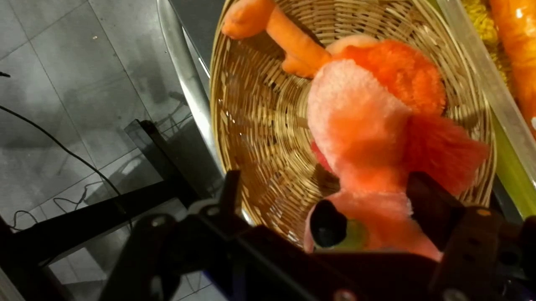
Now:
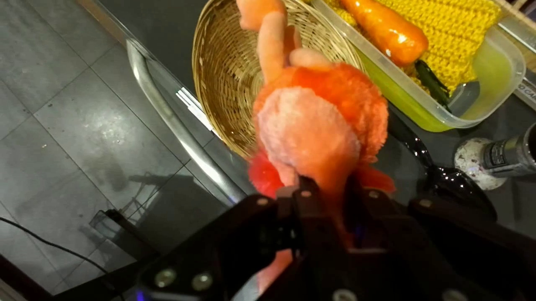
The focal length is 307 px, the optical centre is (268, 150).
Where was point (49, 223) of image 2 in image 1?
[91, 116]
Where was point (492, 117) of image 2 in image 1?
out of view
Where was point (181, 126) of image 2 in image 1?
[199, 97]
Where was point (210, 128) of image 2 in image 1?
hidden
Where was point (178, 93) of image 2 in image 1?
[198, 60]
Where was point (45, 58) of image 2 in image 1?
out of view
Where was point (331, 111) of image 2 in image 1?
moved
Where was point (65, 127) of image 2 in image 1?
[117, 22]
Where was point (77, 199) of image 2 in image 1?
[118, 100]
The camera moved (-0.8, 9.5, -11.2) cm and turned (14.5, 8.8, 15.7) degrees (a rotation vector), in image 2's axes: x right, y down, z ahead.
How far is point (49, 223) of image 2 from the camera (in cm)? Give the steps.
In image 1: (91, 116)
Lens distortion: small
With the camera's turn undone = (91, 116) rotated by (-14.5, -8.8, -15.7) degrees = (24, 257)
Shift in y = 257 - 223 = 34 px
Pixels from centre = 257 - 150 = 107 px
Depth = (focal length * move down - pixels from centre * move ahead) / shift = (307 * 9.5 - 107 * (-11.2)) / 34 = (2916.5 - (-1198.4)) / 34 = 4114.9 / 34 = 121.0 cm
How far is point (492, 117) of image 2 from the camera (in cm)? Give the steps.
In image 1: out of view, so can't triangulate
Depth by eye ~ 36.9 cm
